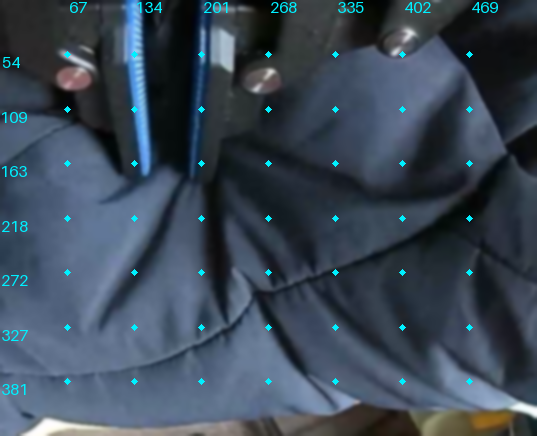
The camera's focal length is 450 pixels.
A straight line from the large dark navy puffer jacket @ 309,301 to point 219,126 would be 2.1 inches long.
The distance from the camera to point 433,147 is 4.1 inches.
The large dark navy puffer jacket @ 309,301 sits 4.7 inches from the camera.
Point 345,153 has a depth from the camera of 4.2 inches.
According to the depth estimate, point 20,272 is 4.6 inches from the camera.
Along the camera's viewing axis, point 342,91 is 3.9 inches out.
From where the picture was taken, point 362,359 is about 4.8 inches away.
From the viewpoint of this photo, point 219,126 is 3.7 inches away.
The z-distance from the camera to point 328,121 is 4.1 inches.
